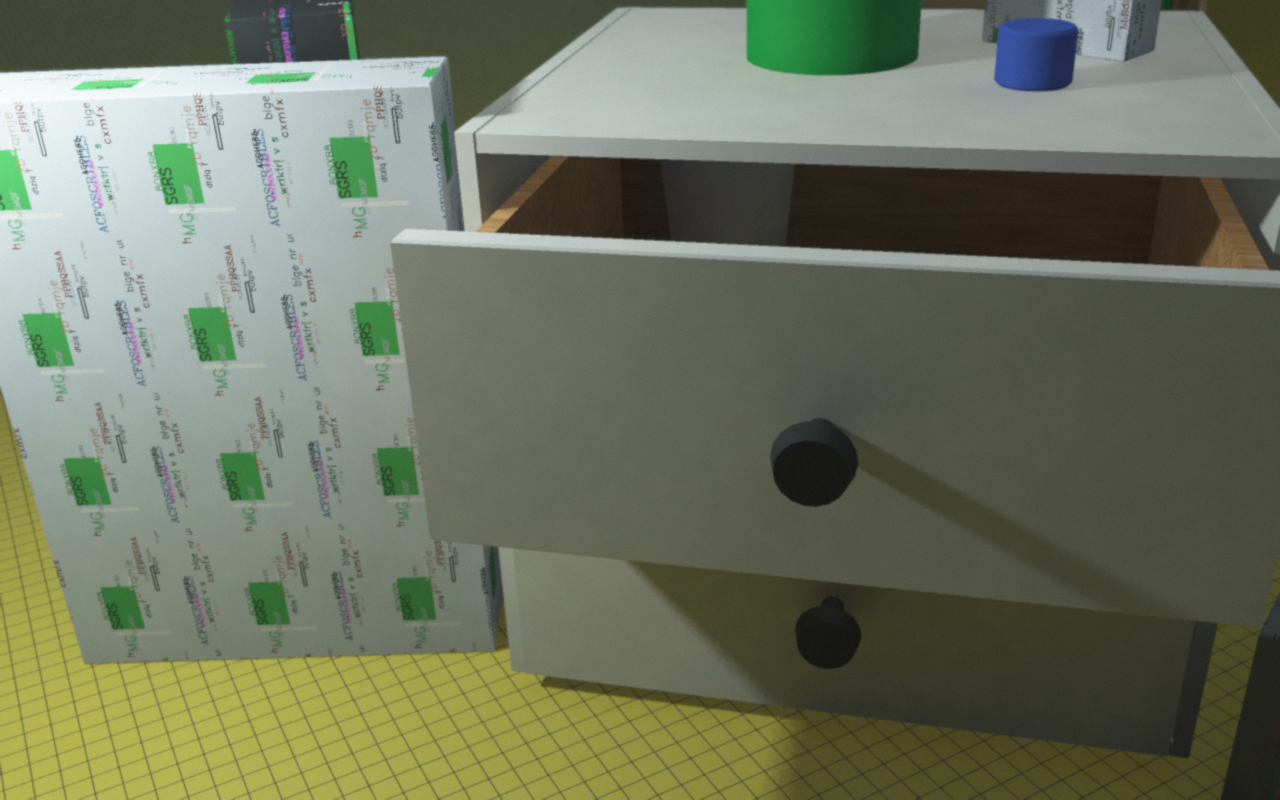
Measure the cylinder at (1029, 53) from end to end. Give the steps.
True size ≈ 3.1 cm
Endpoints: (997, 51), (1074, 58)
Size in the image = √((1074 - 997)² + (58 - 51)²) = 77 px
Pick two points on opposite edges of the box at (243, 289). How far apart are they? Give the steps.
True size ≈ 29.0 cm
Endpoints: (235, 65), (257, 657)
Size in the image = √((257 - 235)² + (657 - 65)²) = 592 px
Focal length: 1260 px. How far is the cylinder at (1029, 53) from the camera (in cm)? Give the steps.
Depth = focal length × true size / size in the image = 1260 × 3.1 / 77 = 50.7 cm
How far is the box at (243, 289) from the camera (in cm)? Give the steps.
Depth = focal length × true size / size in the image = 1260 × 29.0 / 592 = 61.7 cm
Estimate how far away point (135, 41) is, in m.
2.088
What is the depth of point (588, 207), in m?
0.618
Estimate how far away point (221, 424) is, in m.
0.578
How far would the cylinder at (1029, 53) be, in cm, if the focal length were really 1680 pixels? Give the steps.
Depth = focal length × true size / size in the image = 1680 × 3.1 / 77 = 67.6 cm
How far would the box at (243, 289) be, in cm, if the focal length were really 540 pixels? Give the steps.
Depth = focal length × true size / size in the image = 540 × 29.0 / 592 = 26.5 cm
